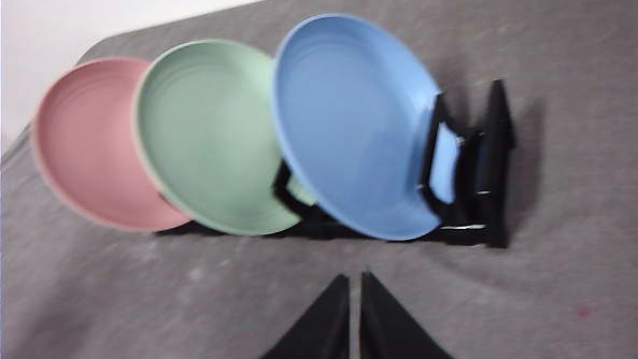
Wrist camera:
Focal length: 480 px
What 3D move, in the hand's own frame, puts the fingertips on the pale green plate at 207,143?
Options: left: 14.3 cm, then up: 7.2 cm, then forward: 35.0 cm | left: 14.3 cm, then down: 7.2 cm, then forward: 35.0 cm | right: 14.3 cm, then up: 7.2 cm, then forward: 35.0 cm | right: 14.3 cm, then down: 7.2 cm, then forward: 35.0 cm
left: 14.3 cm, then down: 7.2 cm, then forward: 35.0 cm
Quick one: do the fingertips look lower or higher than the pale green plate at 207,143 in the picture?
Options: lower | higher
lower
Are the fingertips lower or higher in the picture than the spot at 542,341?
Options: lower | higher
higher
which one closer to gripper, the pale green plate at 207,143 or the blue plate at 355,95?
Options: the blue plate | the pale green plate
the blue plate
